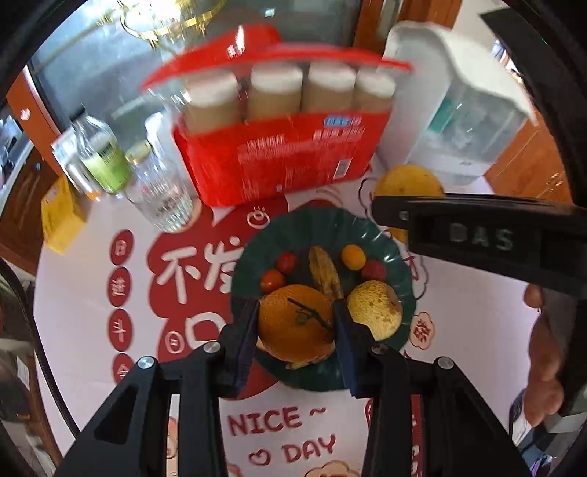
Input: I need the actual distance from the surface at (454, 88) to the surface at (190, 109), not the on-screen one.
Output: 35.2 cm.
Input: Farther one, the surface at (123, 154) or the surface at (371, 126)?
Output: The surface at (123, 154).
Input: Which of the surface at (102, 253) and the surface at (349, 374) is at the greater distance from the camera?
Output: The surface at (102, 253).
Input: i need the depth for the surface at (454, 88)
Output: 20.0 cm.
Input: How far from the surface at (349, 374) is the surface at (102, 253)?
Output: 41.0 cm.
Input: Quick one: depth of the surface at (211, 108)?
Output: 17.5 cm.
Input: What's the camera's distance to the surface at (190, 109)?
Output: 17.2 cm.
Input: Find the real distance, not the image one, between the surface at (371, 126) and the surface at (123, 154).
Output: 40.4 cm.
